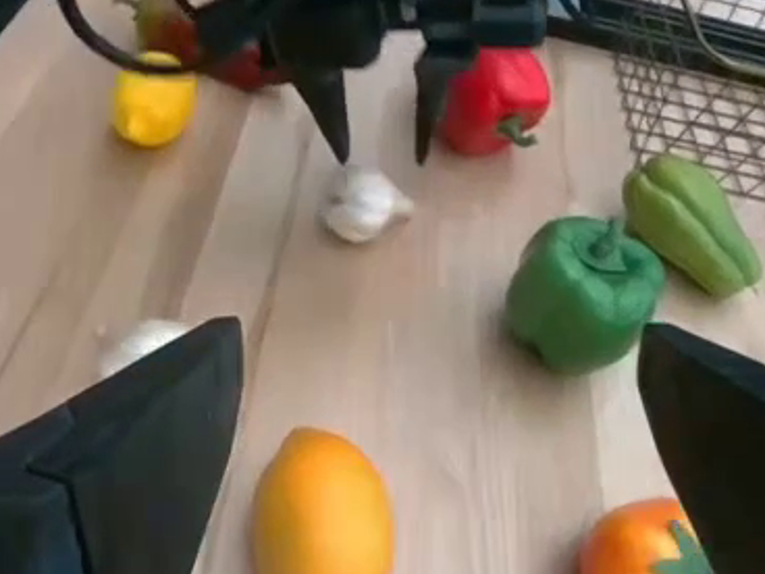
**If a cloth were dragged sideways across the view toward the right, which would be the final one it met, the white garlic bulb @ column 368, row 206 or the green calyx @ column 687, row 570?**
the green calyx

**With x increasing toward the image's left edge, which of the red pepper @ column 497, row 102 or the white garlic bulb has the smaller x?**
the red pepper

**Of the two ends of the x-interval covering the green calyx and the red pepper @ column 497, row 102, which, left or right, is set by the red pepper @ column 497, row 102?**
left

